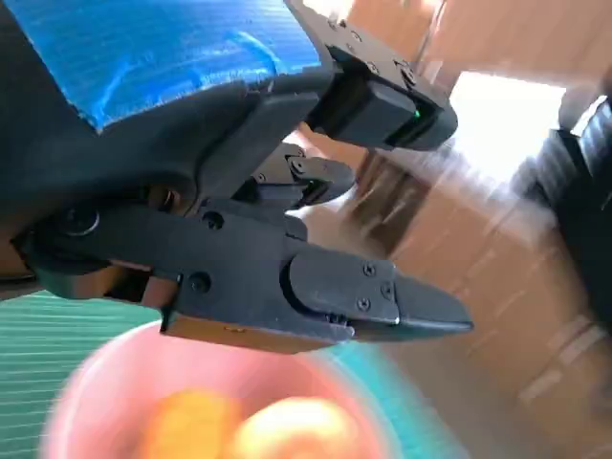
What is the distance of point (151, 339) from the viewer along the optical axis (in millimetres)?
261

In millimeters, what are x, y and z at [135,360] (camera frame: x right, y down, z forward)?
(-114, 86, 250)

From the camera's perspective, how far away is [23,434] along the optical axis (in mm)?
254

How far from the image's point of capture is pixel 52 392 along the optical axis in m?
0.286

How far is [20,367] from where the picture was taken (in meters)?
0.293

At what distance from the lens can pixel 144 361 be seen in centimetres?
25.9

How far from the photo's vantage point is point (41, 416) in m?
0.269

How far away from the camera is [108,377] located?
0.226 metres

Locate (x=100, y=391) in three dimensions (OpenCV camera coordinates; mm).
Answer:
(-120, 94, 219)

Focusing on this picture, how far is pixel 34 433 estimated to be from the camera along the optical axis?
25.8cm

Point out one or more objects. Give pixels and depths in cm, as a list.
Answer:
- blurred bowl (106, 392): 22.5 cm
